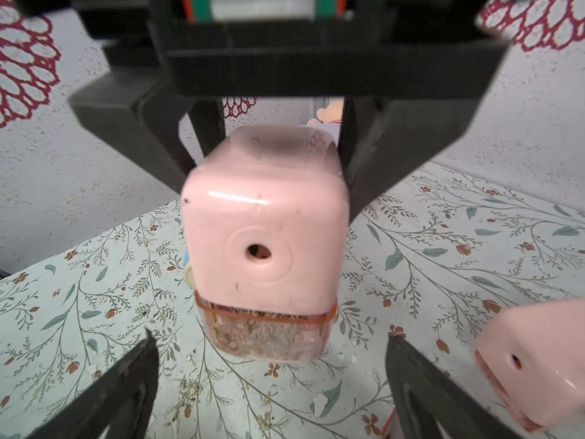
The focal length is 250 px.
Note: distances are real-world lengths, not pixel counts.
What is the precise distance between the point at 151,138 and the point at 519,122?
1.750 feet

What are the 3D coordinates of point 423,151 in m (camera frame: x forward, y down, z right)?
(0.064, -0.016, 0.033)

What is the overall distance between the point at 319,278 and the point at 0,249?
558mm

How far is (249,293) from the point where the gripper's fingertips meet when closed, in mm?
29

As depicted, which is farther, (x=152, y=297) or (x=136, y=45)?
(x=152, y=297)

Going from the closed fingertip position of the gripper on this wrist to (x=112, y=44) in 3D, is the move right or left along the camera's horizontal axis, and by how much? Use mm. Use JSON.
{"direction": "left", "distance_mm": 44}

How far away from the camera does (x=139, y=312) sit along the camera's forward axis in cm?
27.8

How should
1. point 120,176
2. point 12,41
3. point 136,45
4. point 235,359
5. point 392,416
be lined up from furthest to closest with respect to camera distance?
point 120,176, point 12,41, point 235,359, point 392,416, point 136,45

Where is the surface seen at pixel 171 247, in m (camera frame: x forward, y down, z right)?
(0.355, 0.038, -0.182)

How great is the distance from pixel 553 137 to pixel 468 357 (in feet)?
1.161

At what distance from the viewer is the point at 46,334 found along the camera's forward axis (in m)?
0.261

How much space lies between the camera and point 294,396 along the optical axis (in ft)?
0.709

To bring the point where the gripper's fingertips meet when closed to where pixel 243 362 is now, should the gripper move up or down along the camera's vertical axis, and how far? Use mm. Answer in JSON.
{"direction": "down", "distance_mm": 79}

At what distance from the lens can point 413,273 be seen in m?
0.305

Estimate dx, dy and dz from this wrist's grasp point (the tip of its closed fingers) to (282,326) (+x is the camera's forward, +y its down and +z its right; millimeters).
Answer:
(-4, -12, 3)

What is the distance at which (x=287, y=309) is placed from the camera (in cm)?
8.7

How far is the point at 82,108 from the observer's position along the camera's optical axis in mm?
58

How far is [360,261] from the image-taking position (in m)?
0.322

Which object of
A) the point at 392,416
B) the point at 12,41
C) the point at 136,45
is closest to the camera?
the point at 136,45

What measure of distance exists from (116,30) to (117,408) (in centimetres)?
10.1

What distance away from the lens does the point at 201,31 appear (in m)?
0.046

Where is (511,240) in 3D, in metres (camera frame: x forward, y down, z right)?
(0.336, 0.024, 0.278)

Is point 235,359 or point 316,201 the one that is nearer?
point 316,201

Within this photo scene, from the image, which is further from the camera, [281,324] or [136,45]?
[281,324]

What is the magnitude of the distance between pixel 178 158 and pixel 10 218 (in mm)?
497

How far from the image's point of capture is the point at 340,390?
21.9 cm

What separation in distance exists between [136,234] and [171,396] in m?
0.253
